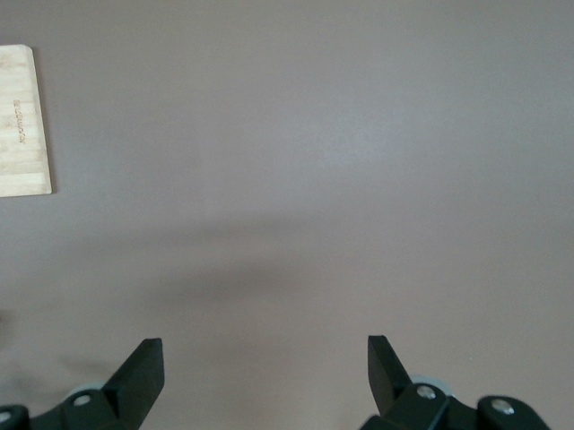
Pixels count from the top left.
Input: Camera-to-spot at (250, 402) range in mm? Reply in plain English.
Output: The spot at (250, 402) is at a depth of 625 millimetres.
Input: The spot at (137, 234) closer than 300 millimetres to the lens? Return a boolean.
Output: False
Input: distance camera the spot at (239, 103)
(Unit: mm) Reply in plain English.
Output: The estimated depth of the spot at (239, 103) from the camera is 563 millimetres.
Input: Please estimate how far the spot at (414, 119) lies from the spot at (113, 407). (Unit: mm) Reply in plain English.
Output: The 3D distance between the spot at (414, 119) and the spot at (113, 407) comes to 562 millimetres.
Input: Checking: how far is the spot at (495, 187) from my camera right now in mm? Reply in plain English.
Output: Seen from the camera, the spot at (495, 187) lies at a depth of 568 millimetres.
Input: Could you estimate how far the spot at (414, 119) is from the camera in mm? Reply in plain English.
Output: The camera sees the spot at (414, 119) at a depth of 559 millimetres.
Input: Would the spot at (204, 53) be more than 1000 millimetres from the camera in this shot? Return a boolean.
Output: False
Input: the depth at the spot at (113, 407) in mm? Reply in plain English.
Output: As far as I can tell, the spot at (113, 407) is 111 millimetres from the camera.
